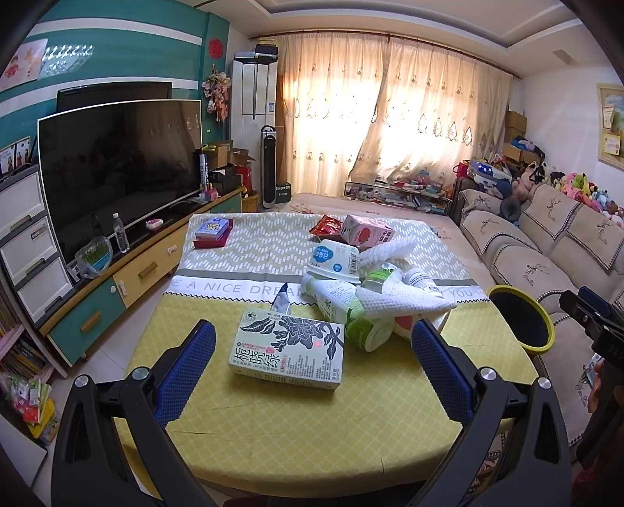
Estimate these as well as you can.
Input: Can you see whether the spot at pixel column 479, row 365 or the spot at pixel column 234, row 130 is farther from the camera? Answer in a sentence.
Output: Between the spot at pixel column 234, row 130 and the spot at pixel column 479, row 365, the one that lies farther from the camera is the spot at pixel column 234, row 130.
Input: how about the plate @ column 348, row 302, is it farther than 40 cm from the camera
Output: I can't spot any plate.
